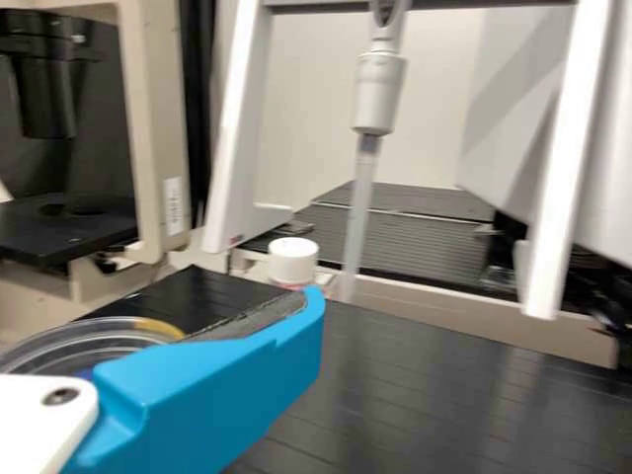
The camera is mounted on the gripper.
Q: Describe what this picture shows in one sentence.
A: A blue gripper finger reaches over a black surface beside a clear round dish, with a white-capped container, an upright pipette-like tool and lab-style equipment behind it.
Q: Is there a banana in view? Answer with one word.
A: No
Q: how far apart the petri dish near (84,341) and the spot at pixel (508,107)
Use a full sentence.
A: The distance separating the petri dish near (84,341) and the spot at pixel (508,107) is roughly 18.6 in.
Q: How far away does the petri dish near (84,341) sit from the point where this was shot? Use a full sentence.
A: In this image, the depth of the petri dish near (84,341) is roughly 9.5 in.
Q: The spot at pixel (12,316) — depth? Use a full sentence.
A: The spot at pixel (12,316) sits 24.0 in from the camera.
